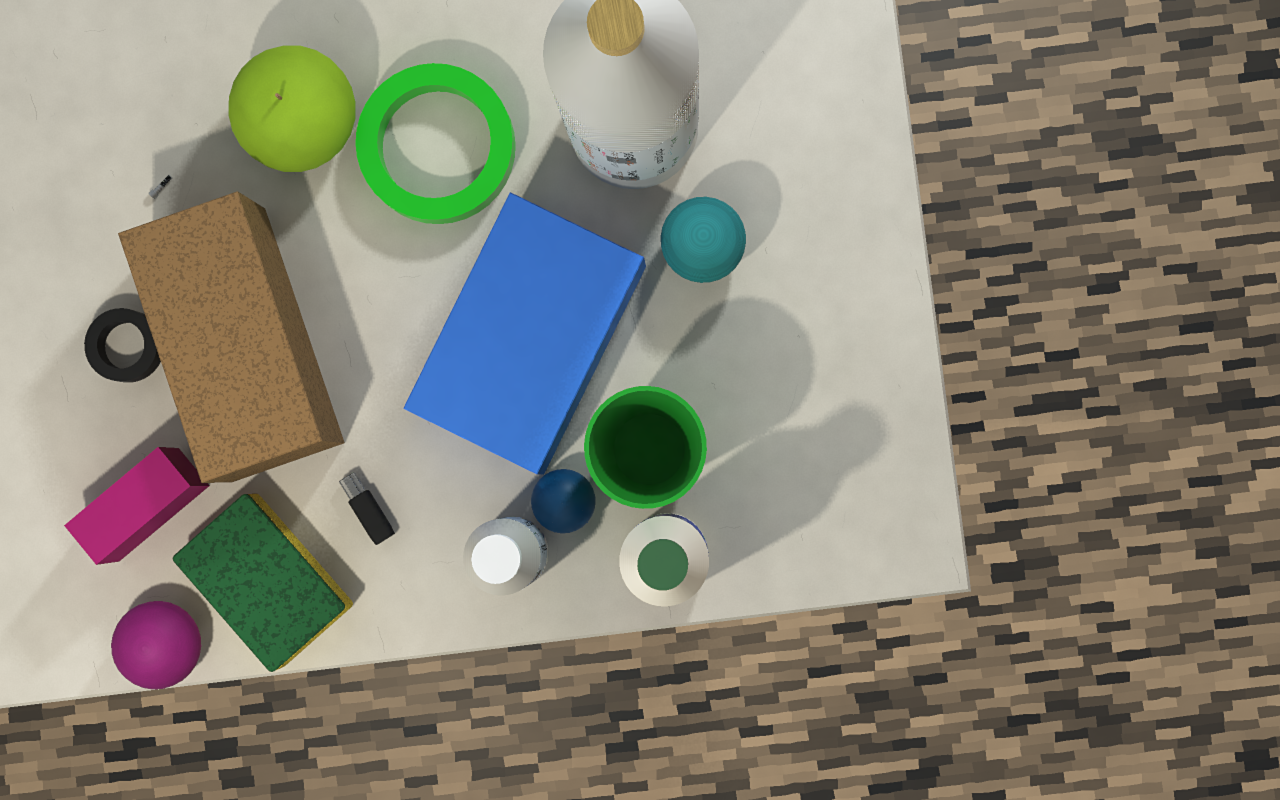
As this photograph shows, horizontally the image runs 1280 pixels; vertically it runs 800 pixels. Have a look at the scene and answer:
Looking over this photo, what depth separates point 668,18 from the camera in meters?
1.119

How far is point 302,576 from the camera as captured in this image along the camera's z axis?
133.5 centimetres

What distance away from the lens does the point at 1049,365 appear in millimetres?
1965

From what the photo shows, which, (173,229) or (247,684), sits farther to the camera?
(247,684)

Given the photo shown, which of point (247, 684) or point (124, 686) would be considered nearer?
point (124, 686)

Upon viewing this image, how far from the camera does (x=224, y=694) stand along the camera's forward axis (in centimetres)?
197.5

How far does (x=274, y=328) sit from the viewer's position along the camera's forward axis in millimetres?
1293

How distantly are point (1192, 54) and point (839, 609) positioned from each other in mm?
638

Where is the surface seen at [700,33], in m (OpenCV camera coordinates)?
(0.041, -0.249, 1.378)

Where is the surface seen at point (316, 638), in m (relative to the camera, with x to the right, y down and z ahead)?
(-0.218, 0.161, 1.370)

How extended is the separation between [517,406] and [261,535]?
7.54 inches

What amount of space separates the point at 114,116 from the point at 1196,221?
106.8cm

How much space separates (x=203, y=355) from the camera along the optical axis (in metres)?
1.294

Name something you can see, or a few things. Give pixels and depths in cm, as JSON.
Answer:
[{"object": "block", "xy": [136, 505], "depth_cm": 132.3}]

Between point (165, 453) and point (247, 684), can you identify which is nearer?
point (165, 453)

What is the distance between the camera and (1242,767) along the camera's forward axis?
1945 mm

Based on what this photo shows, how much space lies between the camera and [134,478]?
52.12 inches

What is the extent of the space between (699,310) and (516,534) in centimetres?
20.9
